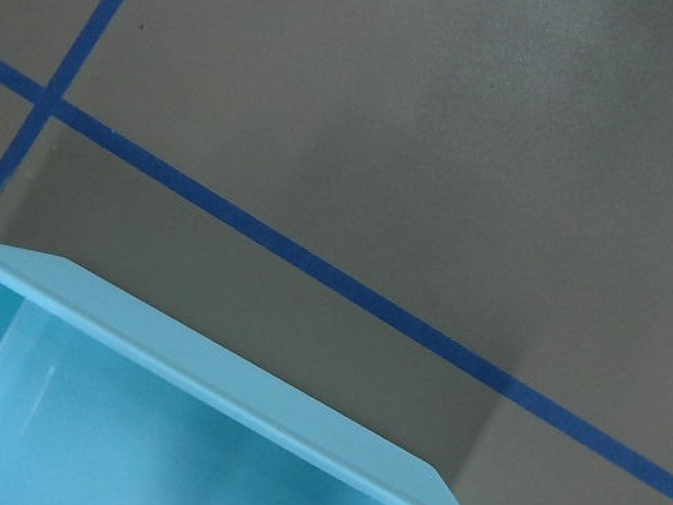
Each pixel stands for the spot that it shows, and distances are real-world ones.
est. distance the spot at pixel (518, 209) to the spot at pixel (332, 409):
5.2 inches
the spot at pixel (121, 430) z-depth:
12.3 inches
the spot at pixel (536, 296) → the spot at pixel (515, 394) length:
1.9 inches
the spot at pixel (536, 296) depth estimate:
12.1 inches
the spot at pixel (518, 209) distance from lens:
12.2 inches
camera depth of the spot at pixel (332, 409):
12.2 inches
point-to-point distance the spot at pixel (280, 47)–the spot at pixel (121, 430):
8.1 inches
